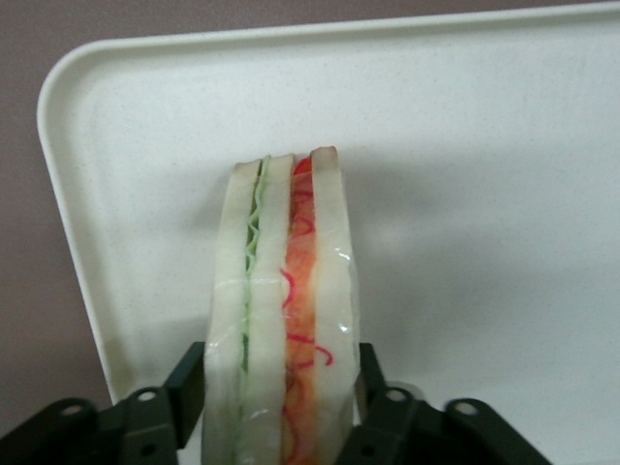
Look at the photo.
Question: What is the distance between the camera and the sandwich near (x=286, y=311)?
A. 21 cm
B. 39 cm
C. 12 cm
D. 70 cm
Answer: C. 12 cm

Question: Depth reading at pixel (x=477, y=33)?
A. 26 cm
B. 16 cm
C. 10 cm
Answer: B. 16 cm

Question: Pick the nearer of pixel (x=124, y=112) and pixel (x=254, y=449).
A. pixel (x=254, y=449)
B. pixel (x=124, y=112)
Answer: A. pixel (x=254, y=449)

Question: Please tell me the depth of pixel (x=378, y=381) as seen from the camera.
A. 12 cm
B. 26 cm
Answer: A. 12 cm

